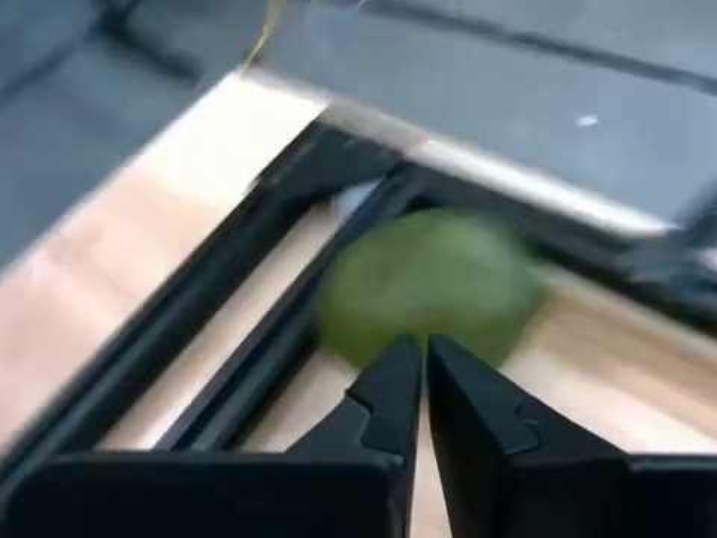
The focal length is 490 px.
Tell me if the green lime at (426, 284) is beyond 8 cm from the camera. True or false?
true
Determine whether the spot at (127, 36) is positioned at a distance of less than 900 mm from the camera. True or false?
false
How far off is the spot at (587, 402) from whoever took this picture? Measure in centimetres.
Looks like 18.1 cm.
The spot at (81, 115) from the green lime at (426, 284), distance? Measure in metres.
I get 2.200 m.
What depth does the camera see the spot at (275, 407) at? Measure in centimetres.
Somewhere near 20.6 cm.
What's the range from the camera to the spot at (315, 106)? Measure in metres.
0.302 m, roughly.
